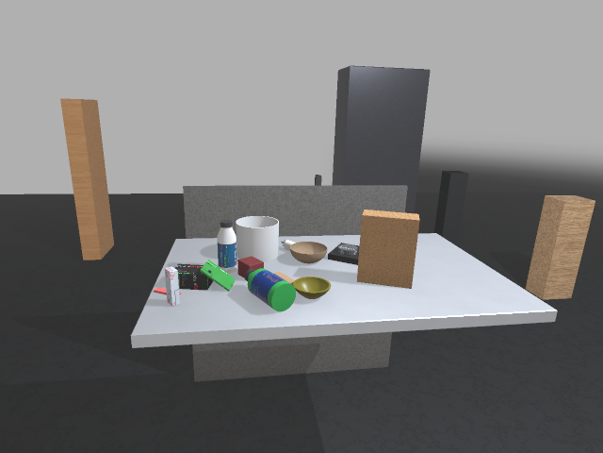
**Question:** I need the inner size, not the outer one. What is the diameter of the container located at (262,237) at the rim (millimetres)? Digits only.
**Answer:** 115

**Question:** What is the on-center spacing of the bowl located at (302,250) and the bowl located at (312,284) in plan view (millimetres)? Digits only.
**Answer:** 216

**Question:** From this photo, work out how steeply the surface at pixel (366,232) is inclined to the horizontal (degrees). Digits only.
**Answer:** 90

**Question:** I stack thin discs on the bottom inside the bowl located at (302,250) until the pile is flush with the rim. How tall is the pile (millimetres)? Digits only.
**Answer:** 35

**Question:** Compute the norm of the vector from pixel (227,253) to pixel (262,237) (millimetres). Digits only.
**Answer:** 113

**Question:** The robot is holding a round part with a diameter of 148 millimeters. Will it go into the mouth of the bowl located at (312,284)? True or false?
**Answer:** False

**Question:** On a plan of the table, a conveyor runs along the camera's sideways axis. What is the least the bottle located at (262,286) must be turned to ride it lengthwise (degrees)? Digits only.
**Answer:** 52

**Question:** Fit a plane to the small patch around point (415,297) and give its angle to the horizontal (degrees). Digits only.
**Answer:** 0

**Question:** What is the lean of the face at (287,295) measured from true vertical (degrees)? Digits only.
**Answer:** 0

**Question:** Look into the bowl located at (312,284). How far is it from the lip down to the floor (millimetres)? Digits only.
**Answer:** 25

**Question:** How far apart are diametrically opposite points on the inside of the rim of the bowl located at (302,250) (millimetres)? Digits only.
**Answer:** 101

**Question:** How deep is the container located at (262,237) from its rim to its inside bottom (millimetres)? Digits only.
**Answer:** 94

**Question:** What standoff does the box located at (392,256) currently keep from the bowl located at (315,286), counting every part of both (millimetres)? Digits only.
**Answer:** 97

